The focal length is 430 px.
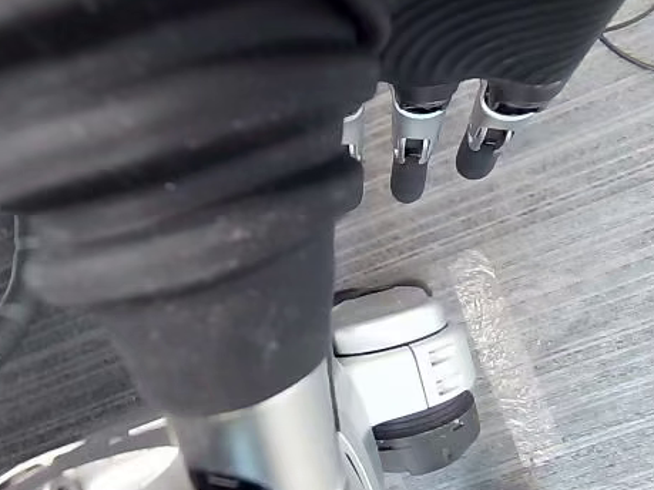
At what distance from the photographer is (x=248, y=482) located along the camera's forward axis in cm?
9.0

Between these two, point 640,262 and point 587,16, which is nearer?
point 587,16

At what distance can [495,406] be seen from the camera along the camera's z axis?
621 millimetres

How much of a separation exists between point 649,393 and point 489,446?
0.739 ft

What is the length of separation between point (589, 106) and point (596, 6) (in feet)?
2.15

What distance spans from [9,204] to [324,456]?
0.263 feet

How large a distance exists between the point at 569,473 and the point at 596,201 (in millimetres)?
380

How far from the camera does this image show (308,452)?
9.4 cm

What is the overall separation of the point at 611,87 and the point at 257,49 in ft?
2.42

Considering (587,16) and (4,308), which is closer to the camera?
(587,16)

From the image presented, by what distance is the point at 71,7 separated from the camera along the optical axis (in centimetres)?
5.5

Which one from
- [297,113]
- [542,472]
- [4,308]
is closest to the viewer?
[297,113]

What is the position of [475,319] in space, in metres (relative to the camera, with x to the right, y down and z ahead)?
(0.213, 0.108, 0.628)

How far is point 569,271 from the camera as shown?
622 millimetres

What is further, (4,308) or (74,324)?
(74,324)

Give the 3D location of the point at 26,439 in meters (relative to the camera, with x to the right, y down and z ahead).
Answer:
(-0.488, 0.316, 0.683)

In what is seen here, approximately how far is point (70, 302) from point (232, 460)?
0.167ft

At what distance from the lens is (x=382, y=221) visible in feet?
2.12

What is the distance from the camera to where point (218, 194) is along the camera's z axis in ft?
0.17

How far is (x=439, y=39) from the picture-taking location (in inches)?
3.45

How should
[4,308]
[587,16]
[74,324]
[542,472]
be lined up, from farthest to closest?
[74,324], [542,472], [4,308], [587,16]

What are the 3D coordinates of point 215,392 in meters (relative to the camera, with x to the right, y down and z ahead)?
(-0.020, 0.027, 0.078)

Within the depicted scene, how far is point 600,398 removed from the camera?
0.61m
